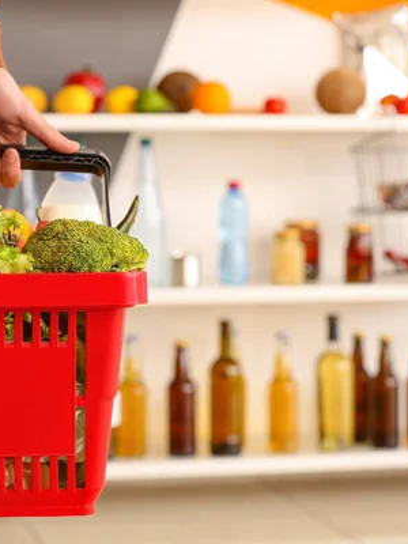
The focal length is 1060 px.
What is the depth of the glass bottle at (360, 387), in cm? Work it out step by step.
Edges: (360, 333), (362, 443)
True size ≈ 29.7 cm
Apparent size = √((362 − 360)² + (443 − 333)²) = 110 px
Distance = focal length × true size / apparent size = 1060 × 29.7 / 110 = 286.2 cm
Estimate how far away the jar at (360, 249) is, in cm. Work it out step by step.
Edges: (359, 222), (359, 282)
True size ≈ 16.0 cm
Apparent size = 282 − 222 = 60 px
Distance = focal length × true size / apparent size = 1060 × 16.0 / 60 = 282.7 cm
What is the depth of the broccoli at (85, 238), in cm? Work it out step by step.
Edges: (33, 266), (144, 246)
True size ≈ 10.2 cm
Apparent size = √((144 − 33)² + (266 − 246)²) = 113 px
Distance = focal length × true size / apparent size = 1060 × 10.2 / 113 = 95.7 cm
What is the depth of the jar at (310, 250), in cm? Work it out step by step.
Edges: (295, 220), (316, 280)
True size ≈ 17.5 cm
Apparent size = √((316 − 295)² + (280 − 220)²) = 64 px
Distance = focal length × true size / apparent size = 1060 × 17.5 / 64 = 289.8 cm
